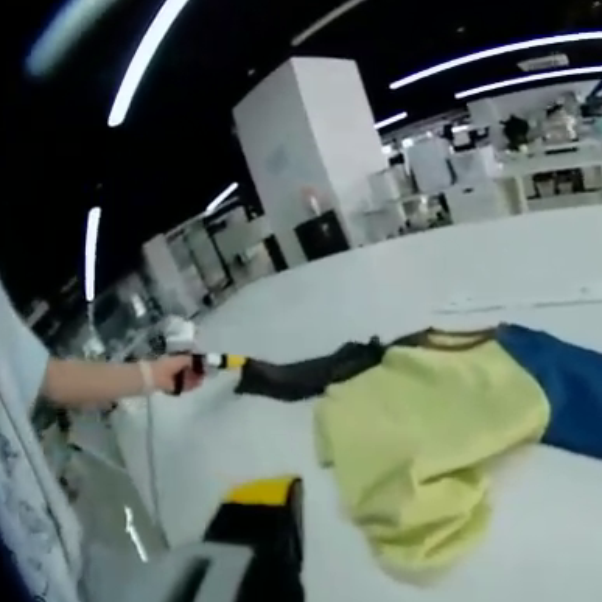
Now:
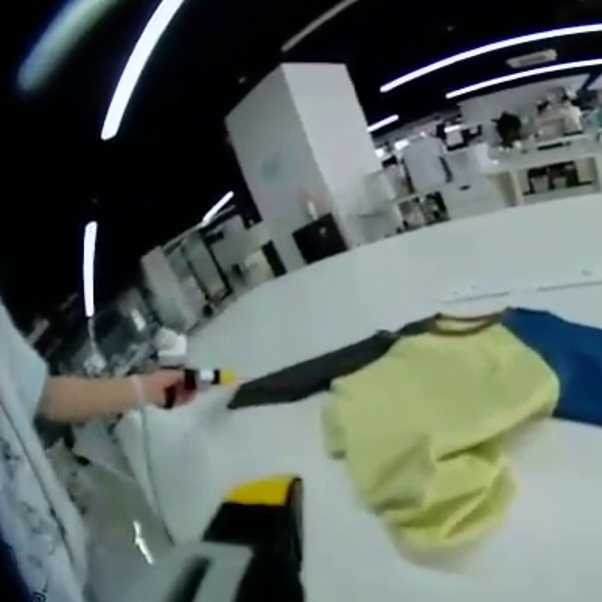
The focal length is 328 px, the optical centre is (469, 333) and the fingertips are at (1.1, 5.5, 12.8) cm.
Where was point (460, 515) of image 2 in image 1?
[439, 536]
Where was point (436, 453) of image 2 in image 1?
[418, 475]
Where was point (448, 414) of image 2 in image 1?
[437, 432]
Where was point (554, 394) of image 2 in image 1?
[544, 418]
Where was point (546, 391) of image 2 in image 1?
[536, 414]
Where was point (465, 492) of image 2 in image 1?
[443, 516]
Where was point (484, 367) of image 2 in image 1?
[475, 385]
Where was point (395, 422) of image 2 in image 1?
[384, 436]
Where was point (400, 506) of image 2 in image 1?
[381, 523]
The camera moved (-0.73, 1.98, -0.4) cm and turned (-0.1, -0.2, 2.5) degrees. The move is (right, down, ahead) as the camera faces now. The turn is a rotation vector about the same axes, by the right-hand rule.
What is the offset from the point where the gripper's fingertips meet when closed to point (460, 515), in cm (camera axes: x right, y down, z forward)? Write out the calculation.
In image 1: (439, 536)
Lens distortion: too large to triangulate
Depth ≈ 22.4 cm
Right of the camera ≈ -0.7 cm
Down from the camera ≈ 14.0 cm
From the fingertips = (right, down, depth) - fingertips = (-0.7, 14.0, 22.4) - (1.1, 5.5, 12.8) = (-1.8, 8.5, 9.6) cm
Between the fingers? no
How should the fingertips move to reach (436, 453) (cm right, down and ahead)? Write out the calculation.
In image 1: (418, 475)
Lens distortion: too large to triangulate
Depth ≈ 24.8 cm
Right of the camera ≈ -2.6 cm
Down from the camera ≈ 9.6 cm
From the fingertips = (right, down, depth) - fingertips = (-2.6, 9.6, 24.8) - (1.1, 5.5, 12.8) = (-3.7, 4.1, 12.0) cm
Between the fingers? no
